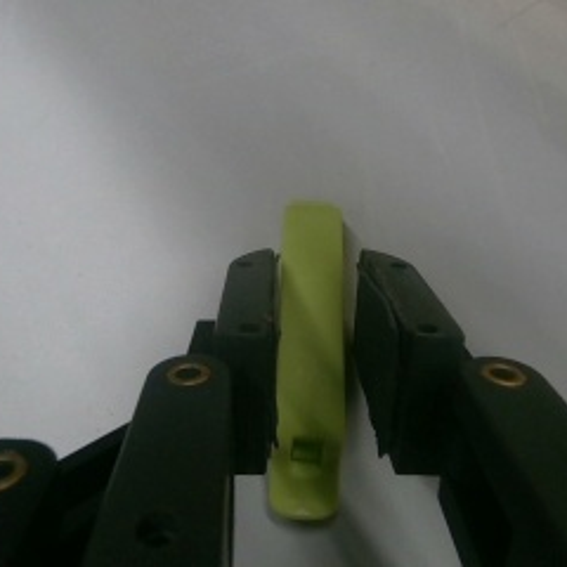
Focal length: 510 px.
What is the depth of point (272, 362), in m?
0.075
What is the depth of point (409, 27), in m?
0.153
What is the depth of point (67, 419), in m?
0.102
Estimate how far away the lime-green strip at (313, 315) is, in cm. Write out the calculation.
Actual size: about 6.0 cm
Edge pixels: (303, 521), (320, 203)
Size in pixels = sqrt((320 - 303)^2 + (521 - 203)^2) = 318 px
Depth = focal length * actual size / size in pixels = 510 * 6.0 / 318 = 9.6 cm
